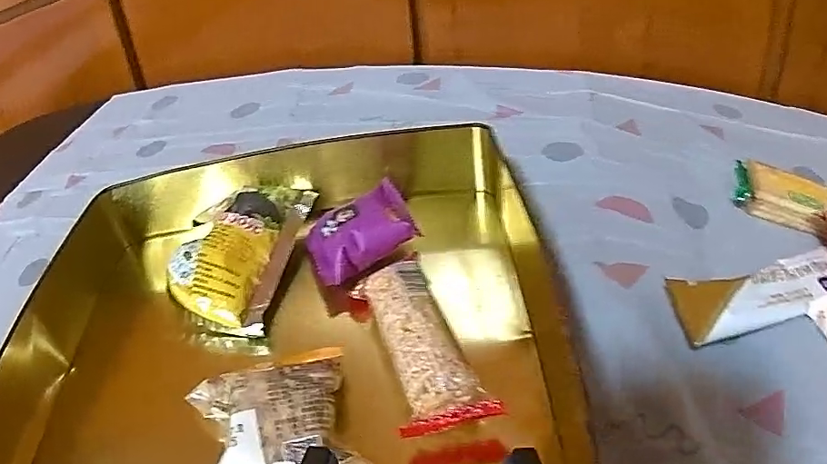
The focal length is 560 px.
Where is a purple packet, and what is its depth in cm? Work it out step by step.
Pixel: (349, 239)
Endpoints: (312, 260), (406, 206)
Size in pixels = √((406 - 312)² + (260 - 206)²) = 108 px
Physical size ≈ 6.2 cm
Distance from the camera = focal length × physical size / size in pixels = 560 × 6.2 / 108 = 32.1 cm
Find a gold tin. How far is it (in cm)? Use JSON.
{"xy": [86, 459], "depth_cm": 24.1}
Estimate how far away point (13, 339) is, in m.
0.24
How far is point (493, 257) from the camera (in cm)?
31.6
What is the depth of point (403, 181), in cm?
35.5
